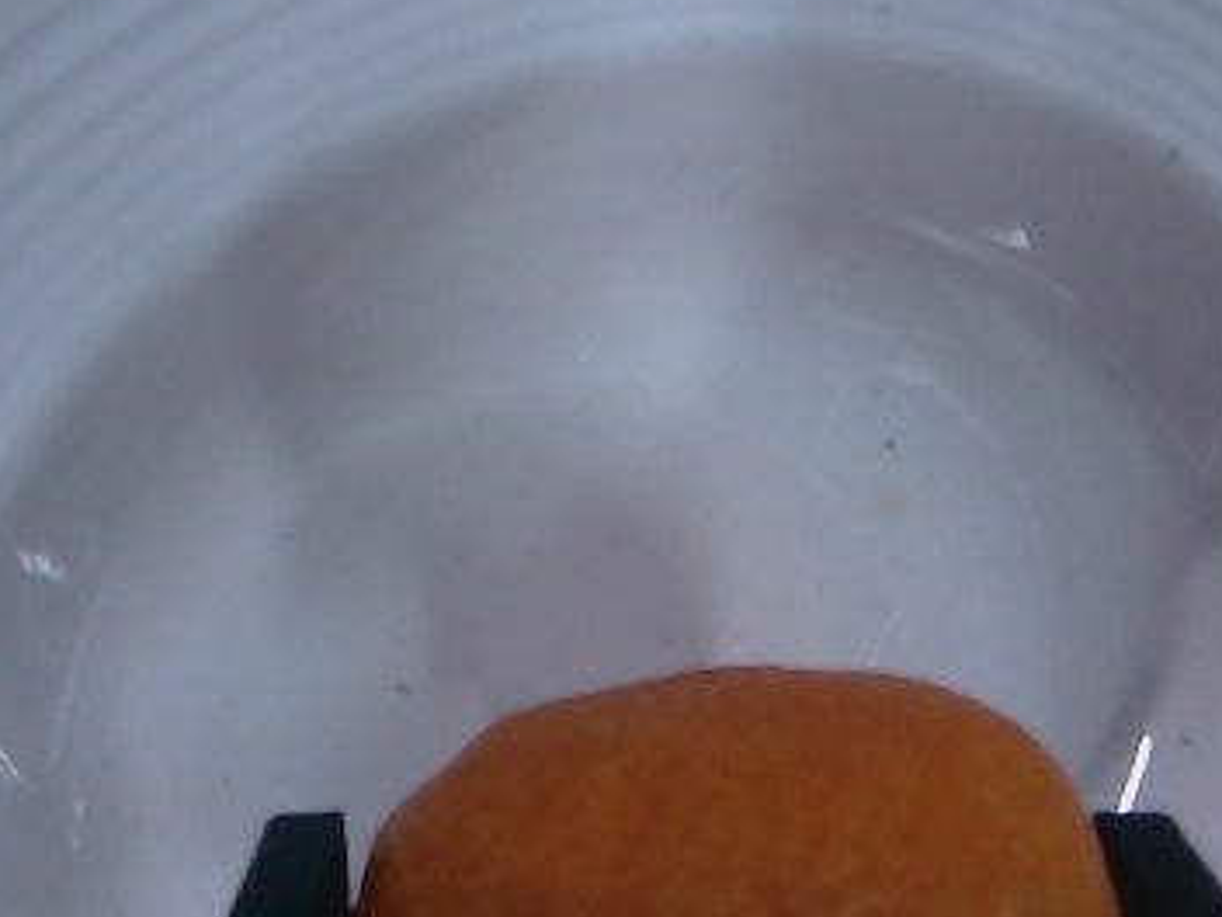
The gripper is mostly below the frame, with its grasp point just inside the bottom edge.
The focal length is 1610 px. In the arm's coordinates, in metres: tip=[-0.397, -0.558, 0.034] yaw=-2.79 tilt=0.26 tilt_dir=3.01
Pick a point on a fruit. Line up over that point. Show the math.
Fruit: pixel (730, 911)
Going straight down, the gripper lands at: (631, 746)
Error right in the picture ≈ -0.009 m (measured parallel to the ground, though from here the point appears right of the landing spot)
Error up in the picture ≈ 0.020 m (measured parallel to the ground, though from here the point appears below the landing spot)
Picture right, in the arm's axes = (cos(yaw), sin(yaw)) = (cos(-2.79), sin(-2.79)) = (-0.939, -0.344)
Picture up, in the arm's axes = (-sin(yaw), cos(yaw)) = (0.344, -0.939)
Move = error right × picture right + error up × picture up = -0.009 × (-0.939, -0.344) + 0.020 × (0.344, -0.939) = (0.015, -0.016) m
Goal = tip + move = (-0.397, -0.558) + (0.015, -0.016) = (-0.382, -0.574) m
Length of the move = √(0.015² + (-0.016)²) = 0.022 m
Lined up before moving (within 0.02 m)? 0.022 ≥ 0.02, so no
